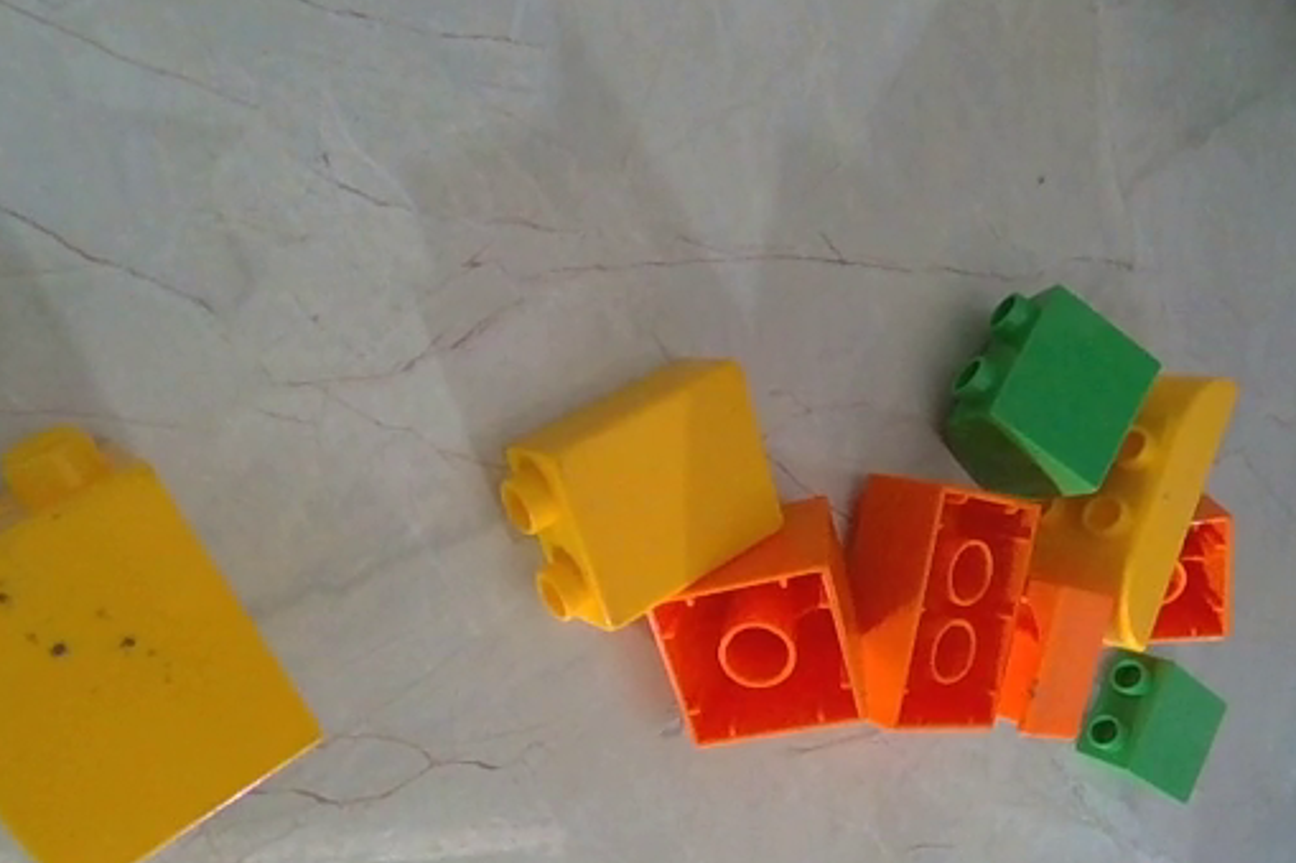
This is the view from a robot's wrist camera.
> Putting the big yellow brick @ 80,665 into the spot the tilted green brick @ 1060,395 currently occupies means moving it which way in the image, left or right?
right
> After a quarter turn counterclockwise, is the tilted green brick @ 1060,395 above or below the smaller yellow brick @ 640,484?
above
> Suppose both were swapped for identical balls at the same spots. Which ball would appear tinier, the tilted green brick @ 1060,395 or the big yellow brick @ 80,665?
the tilted green brick
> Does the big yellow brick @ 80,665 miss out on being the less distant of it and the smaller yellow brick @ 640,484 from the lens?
no
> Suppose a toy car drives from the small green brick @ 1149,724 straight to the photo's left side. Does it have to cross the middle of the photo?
yes
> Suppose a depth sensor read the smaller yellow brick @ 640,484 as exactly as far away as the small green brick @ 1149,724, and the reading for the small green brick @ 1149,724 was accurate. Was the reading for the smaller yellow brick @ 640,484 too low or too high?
too high
